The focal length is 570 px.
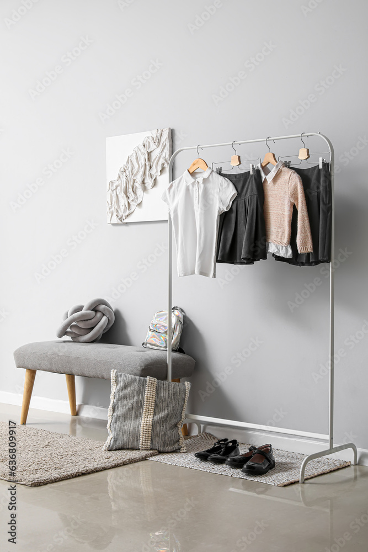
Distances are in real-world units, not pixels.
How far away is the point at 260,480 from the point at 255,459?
0.12m

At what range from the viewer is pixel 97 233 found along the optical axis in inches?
146

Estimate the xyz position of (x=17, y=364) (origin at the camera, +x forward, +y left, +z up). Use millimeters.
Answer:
(3480, 1012, -540)

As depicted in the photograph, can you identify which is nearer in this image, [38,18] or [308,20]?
[308,20]

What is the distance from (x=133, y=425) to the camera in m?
2.84

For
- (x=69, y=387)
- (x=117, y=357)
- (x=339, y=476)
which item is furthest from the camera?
(x=69, y=387)

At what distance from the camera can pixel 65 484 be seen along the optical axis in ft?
7.71

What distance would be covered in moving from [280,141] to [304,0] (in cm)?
71

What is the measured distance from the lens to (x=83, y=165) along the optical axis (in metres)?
3.77

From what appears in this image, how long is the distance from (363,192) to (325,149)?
29cm

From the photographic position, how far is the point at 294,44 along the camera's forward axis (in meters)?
2.92

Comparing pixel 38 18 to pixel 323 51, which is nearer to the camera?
pixel 323 51

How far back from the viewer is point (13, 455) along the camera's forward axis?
2.71 m

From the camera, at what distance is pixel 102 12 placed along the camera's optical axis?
368 centimetres

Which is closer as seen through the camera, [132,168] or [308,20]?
[308,20]

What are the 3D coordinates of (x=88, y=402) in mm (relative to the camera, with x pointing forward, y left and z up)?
(3686, 616, -813)

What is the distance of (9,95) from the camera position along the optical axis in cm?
414

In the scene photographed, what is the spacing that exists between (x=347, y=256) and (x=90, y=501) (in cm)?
161

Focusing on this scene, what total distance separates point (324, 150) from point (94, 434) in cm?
197

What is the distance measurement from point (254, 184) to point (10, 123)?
224 cm

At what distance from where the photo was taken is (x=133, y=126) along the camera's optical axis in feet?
11.6

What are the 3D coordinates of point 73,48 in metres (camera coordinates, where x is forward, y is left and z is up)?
(3.82, 0.74, 1.52)

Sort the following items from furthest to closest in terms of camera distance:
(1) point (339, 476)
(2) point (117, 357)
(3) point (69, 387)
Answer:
(3) point (69, 387) > (2) point (117, 357) > (1) point (339, 476)
